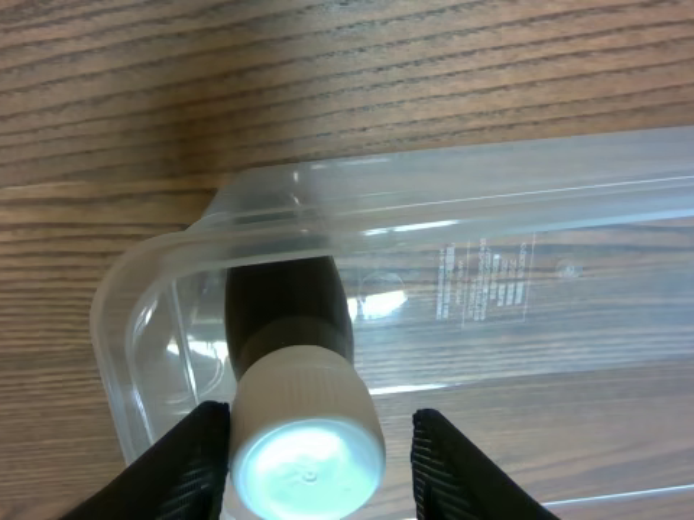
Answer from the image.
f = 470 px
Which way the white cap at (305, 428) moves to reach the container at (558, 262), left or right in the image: right.
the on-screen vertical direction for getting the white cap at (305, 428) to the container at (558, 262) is up
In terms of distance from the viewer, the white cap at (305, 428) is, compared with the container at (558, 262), closer.
